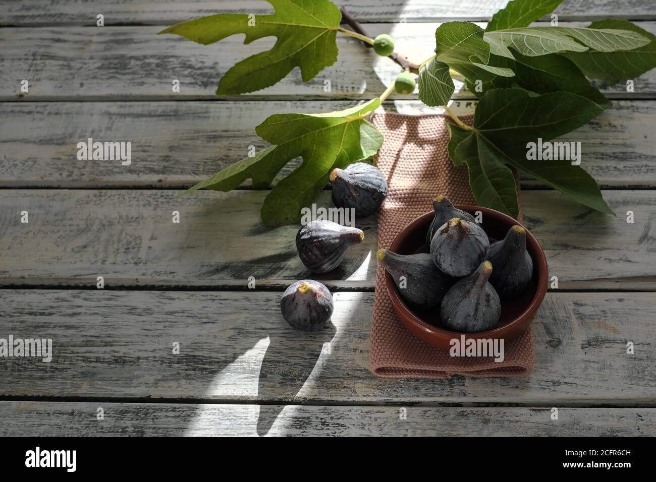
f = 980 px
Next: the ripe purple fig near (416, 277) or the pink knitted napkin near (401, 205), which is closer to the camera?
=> The ripe purple fig.
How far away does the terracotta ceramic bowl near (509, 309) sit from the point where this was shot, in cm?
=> About 82.2 cm from the camera.
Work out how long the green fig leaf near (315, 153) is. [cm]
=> It comes to about 20.2 cm.
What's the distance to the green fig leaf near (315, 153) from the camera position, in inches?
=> I'd say 36.2 in.
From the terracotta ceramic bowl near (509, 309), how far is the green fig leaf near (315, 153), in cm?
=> It's about 23.8 cm.
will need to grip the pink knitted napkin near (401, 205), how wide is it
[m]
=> Somewhere near 0.144 m.
